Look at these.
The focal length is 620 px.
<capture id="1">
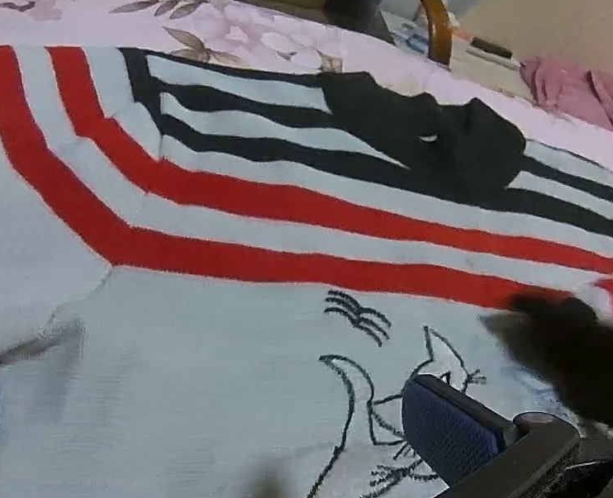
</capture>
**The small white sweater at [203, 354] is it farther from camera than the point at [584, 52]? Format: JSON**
{"result": false}

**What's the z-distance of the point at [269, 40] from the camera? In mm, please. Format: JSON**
{"result_mm": 403}

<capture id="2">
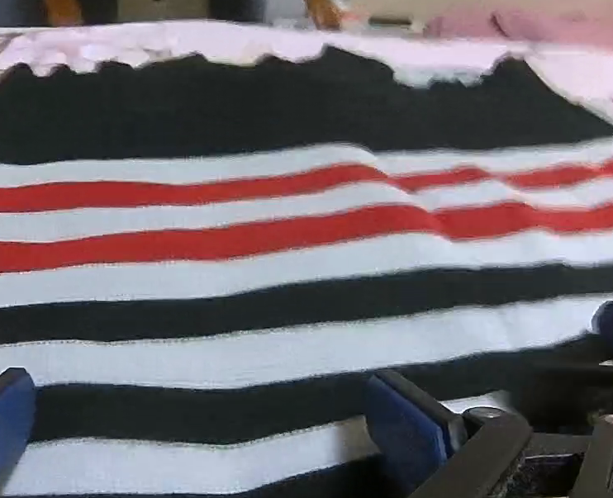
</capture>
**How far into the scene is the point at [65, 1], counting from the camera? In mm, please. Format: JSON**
{"result_mm": 953}

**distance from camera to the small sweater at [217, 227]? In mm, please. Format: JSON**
{"result_mm": 228}

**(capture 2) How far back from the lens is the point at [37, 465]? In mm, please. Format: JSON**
{"result_mm": 144}

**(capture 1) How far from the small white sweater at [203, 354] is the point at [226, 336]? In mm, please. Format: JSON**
{"result_mm": 13}

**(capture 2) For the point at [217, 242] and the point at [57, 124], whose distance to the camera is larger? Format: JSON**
{"result": "point at [57, 124]"}

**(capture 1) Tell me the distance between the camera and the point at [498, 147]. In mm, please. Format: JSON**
{"result_mm": 408}

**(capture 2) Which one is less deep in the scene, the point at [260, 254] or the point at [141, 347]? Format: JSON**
{"result": "point at [141, 347]"}

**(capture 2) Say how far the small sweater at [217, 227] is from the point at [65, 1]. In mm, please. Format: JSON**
{"result_mm": 916}

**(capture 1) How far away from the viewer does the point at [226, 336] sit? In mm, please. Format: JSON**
{"result_mm": 224}

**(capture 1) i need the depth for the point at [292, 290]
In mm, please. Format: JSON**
{"result_mm": 253}

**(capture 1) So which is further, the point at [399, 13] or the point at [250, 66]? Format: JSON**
{"result": "point at [399, 13]"}

